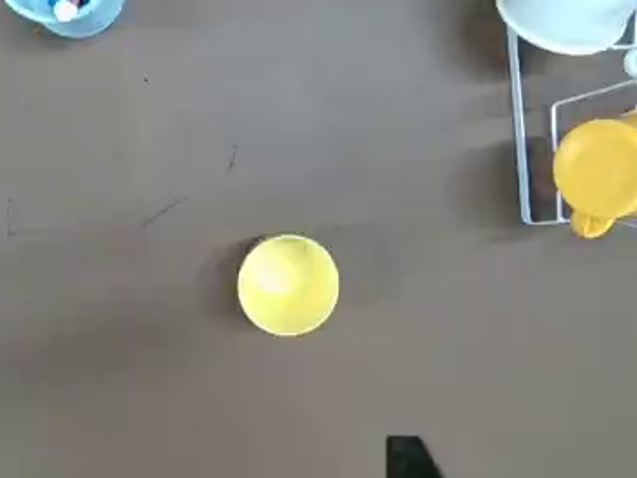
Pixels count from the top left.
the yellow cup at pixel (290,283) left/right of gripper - Right.
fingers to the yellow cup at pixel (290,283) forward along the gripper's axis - 38.6 cm.
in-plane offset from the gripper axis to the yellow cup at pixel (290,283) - Right 5.8 cm, down 5.6 cm.
